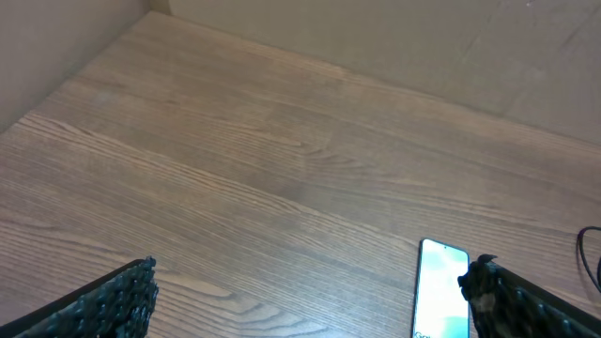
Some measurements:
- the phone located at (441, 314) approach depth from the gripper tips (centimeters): 22.2
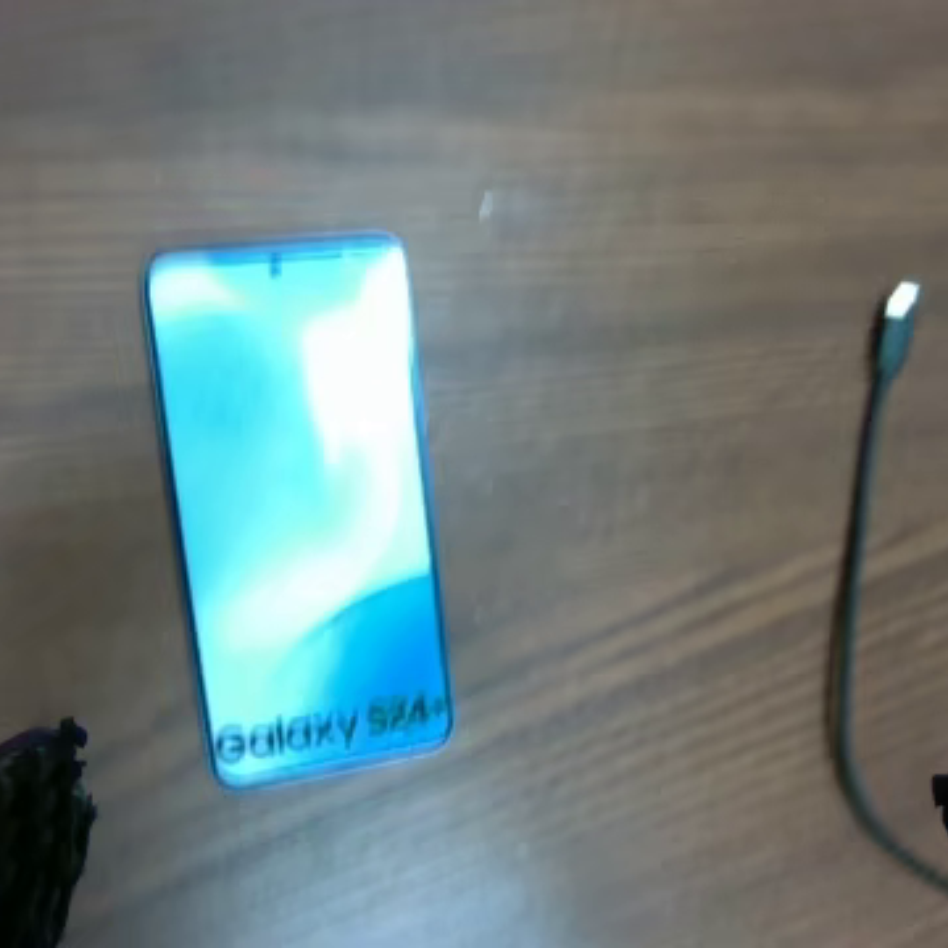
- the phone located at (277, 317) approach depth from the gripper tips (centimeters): 17.3
